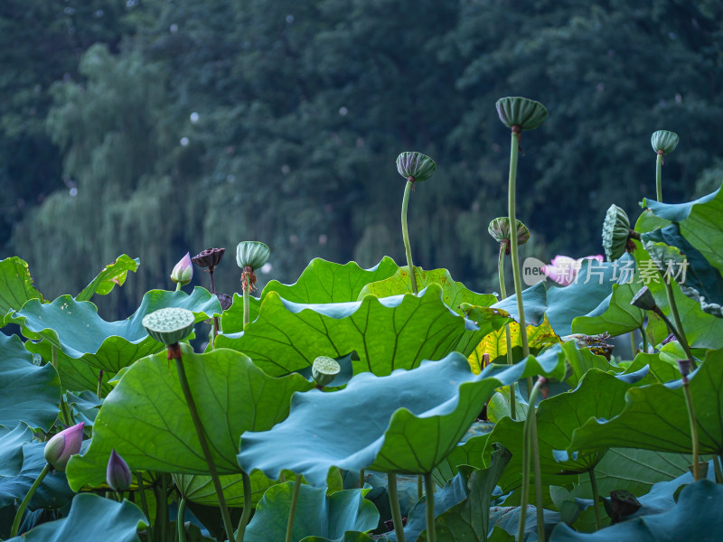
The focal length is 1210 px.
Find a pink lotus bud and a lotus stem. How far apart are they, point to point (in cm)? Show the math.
Pink lotus bud: at (64, 446), depth ≈ 194.9 cm
Lotus stem: at (506, 327), depth ≈ 219.5 cm
Offset in the image plane ≈ 76.5 cm
Depth offset = 219.5 - 194.9 = 24.6 cm
Total distance = sqrt(offset in the image plane^2 + depth offset^2) = sqrt(76.5^2 + 24.6^2) = 80.4 cm
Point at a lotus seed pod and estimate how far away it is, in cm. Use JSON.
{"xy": [615, 232], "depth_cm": 187.3}
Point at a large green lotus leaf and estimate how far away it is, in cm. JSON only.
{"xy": [382, 420], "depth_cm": 175.6}
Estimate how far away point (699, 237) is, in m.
1.952
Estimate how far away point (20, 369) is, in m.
2.281
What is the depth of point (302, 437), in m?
1.710
